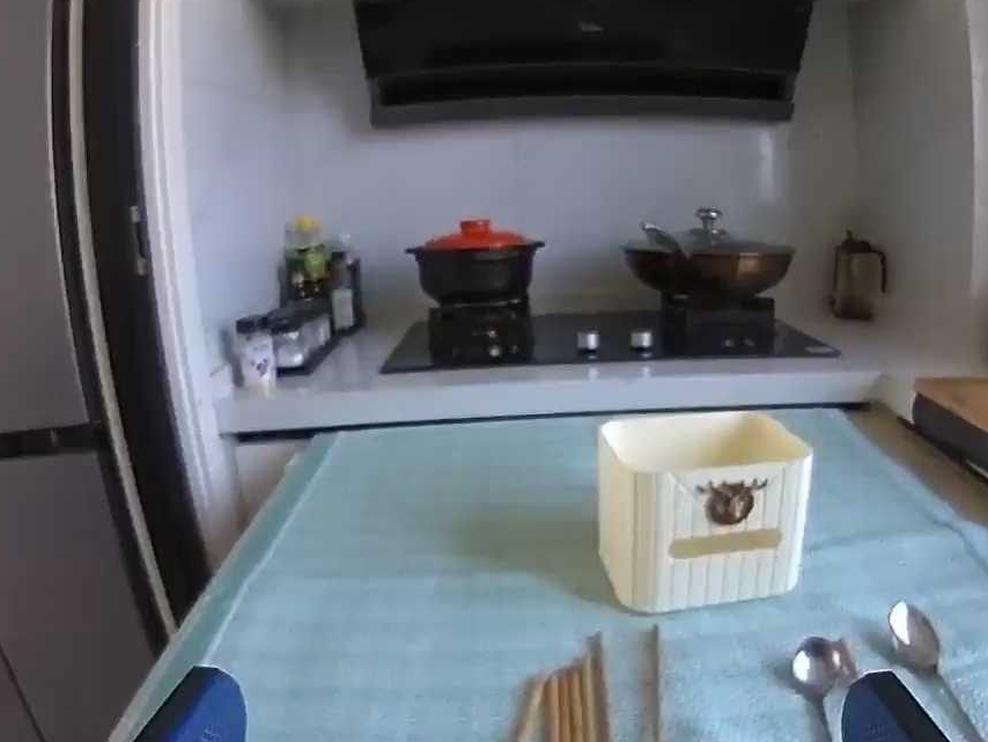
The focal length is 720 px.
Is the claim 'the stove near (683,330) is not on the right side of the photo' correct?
No.

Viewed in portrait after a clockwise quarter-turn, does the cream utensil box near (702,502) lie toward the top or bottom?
Bottom.

